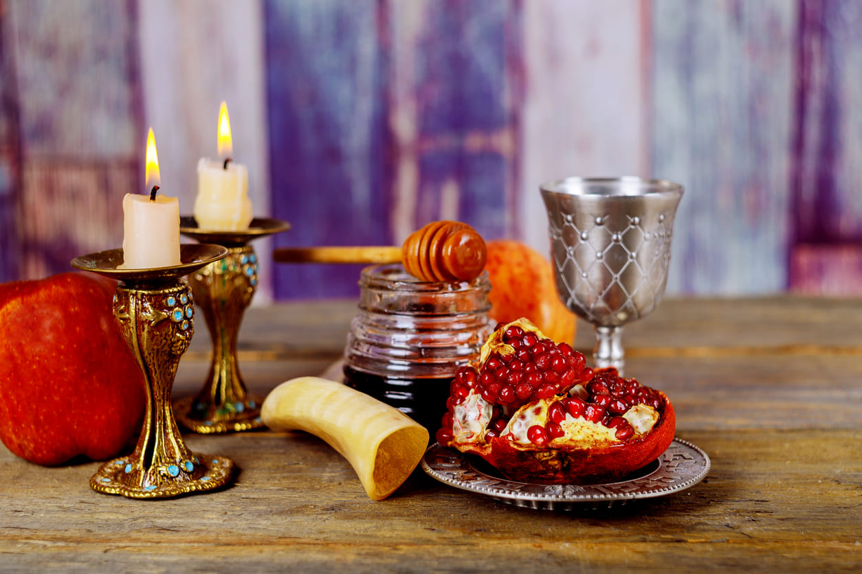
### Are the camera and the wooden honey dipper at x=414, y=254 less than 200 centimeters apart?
yes

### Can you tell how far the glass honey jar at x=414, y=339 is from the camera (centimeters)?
Roughly 66.7 centimeters from the viewpoint.

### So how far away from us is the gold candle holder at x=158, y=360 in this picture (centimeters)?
Somewhere near 60.6 centimeters.

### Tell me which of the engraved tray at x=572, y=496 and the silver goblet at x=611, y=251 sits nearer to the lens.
The engraved tray, by the look of it.

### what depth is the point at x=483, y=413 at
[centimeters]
59.6 centimeters.

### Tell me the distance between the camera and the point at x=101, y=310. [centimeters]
It's roughly 65.2 centimeters from the lens.

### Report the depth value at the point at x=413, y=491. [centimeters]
Around 60.7 centimeters.

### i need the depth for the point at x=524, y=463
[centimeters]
It's 57.9 centimeters away.

